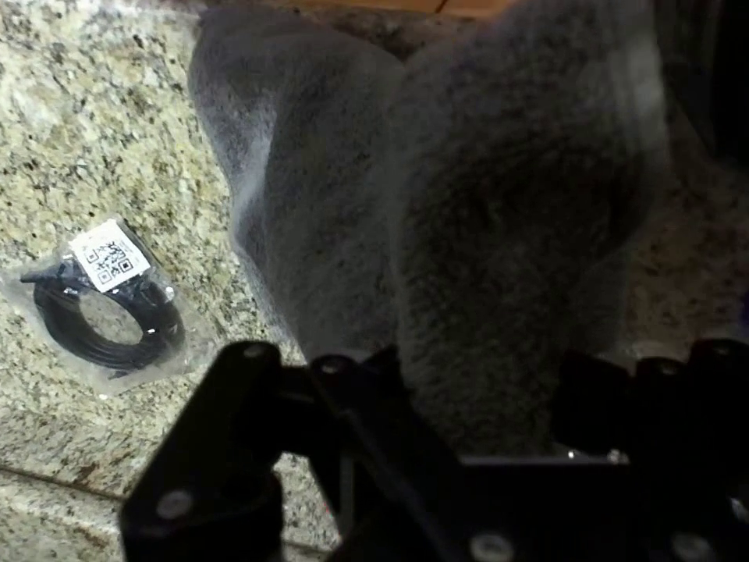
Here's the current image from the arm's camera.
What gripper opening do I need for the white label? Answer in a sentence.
Width-wise, the white label comes in at 4.6 centimetres.
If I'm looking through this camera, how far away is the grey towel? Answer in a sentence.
The camera is separated from the grey towel by 11.3 centimetres.
